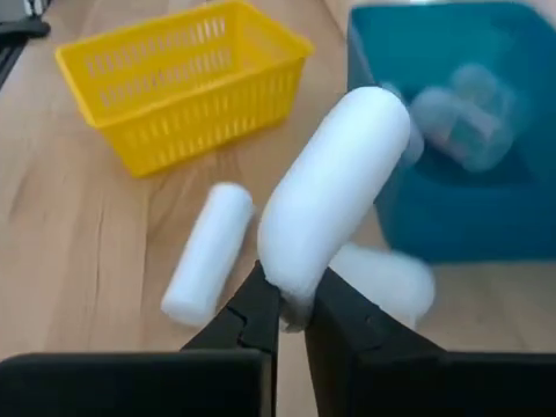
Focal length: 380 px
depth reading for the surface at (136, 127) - 22.4 centimeters
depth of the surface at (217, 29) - 31.1 centimeters
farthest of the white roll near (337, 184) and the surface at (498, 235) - the surface at (498, 235)
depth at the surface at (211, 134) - 25.9 centimeters
